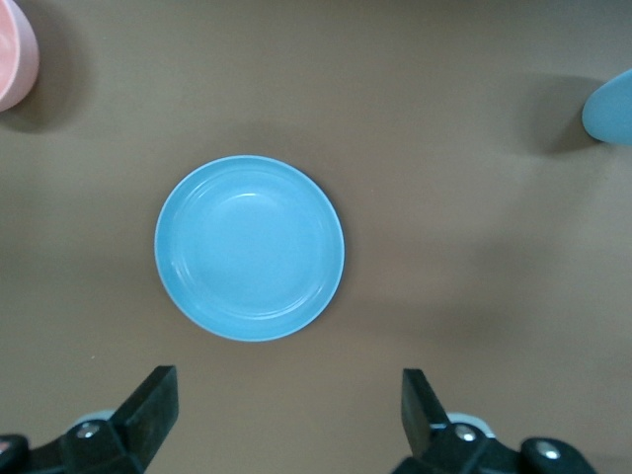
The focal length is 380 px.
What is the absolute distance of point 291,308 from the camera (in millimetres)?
422

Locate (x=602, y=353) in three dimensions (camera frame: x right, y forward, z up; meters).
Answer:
(0.322, 0.429, -0.130)

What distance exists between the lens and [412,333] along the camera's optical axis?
17.06 inches

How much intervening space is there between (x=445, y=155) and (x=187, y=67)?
0.925 ft

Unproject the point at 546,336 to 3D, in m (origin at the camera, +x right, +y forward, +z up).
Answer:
(0.257, 0.428, -0.110)

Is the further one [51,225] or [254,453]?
[254,453]

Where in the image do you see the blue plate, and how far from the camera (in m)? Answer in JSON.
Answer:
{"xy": [249, 248], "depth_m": 0.417}

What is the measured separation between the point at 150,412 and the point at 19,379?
47.5 centimetres

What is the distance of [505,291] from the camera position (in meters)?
0.42

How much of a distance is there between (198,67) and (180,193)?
130mm

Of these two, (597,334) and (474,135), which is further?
(597,334)

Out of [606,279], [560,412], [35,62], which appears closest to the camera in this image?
[35,62]

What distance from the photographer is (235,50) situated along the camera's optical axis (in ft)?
1.26

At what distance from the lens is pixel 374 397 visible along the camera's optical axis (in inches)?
17.72

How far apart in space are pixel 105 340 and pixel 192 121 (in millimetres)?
276

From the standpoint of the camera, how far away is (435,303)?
0.43 m

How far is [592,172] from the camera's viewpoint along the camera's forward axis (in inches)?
15.49

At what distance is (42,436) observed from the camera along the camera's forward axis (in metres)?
0.48
